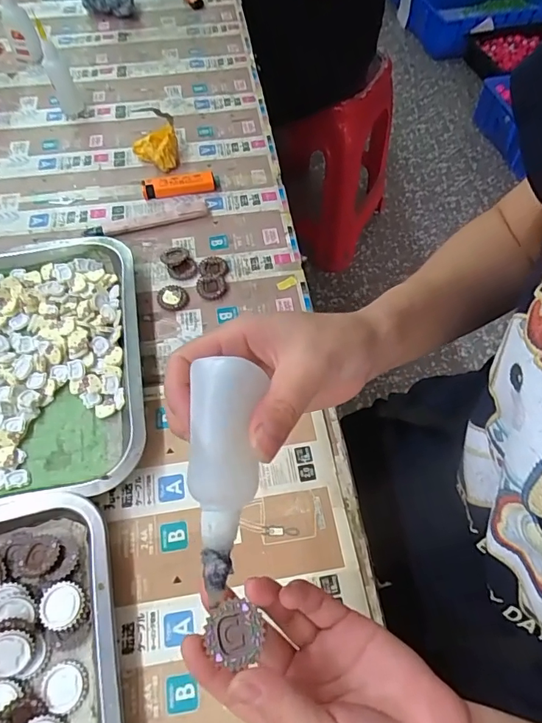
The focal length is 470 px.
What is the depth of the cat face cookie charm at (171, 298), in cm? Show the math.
Edges: (156, 298), (189, 298)
Physical size ≈ 3.1 cm
Size in the image = 189 - 156 = 33 px
Distance = focal length * physical size / size in the image = 470 * 3.1 / 33 = 44.2 cm
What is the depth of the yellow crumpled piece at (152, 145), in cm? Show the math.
Edges: (166, 123), (166, 173)
Physical size ≈ 5.8 cm
Size in the image = 173 - 123 = 50 px
Distance = focal length * physical size / size in the image = 470 * 5.8 / 50 = 54.5 cm
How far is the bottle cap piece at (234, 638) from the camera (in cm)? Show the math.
Edges: (235, 595), (235, 672)
Physical size ≈ 3.5 cm
Size in the image = 672 - 595 = 77 px
Distance = focal length * physical size / size in the image = 470 * 3.5 / 77 = 21.4 cm
